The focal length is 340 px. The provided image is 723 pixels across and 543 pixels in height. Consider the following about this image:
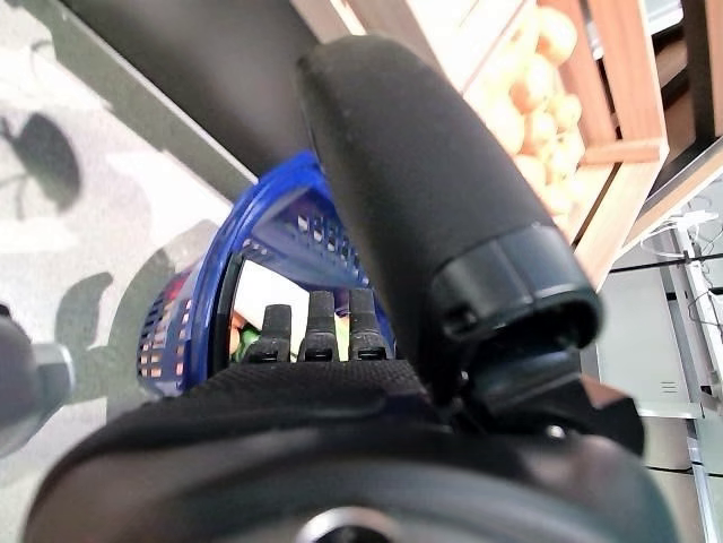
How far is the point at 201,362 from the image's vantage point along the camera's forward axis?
0.238 metres

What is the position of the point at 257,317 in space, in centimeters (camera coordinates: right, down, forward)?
(-13.1, 7.0, 45.6)

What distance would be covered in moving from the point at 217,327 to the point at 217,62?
36.8 centimetres

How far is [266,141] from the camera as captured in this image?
1.774 feet

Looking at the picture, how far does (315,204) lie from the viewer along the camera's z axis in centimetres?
39.4

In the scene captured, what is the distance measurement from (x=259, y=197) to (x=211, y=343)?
0.424 feet

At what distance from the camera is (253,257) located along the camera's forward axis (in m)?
0.447

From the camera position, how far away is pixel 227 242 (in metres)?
0.273

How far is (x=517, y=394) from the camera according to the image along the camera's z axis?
5.5 centimetres

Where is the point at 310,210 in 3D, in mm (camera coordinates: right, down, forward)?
(-54, -64, 406)

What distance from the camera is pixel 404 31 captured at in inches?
10.94

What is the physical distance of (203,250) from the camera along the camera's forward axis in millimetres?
560

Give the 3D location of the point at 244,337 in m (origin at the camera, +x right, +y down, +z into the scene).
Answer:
(-0.149, 0.098, 0.460)

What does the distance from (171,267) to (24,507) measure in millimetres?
320

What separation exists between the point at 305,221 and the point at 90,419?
365mm

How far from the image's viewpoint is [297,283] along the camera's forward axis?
1.672 ft
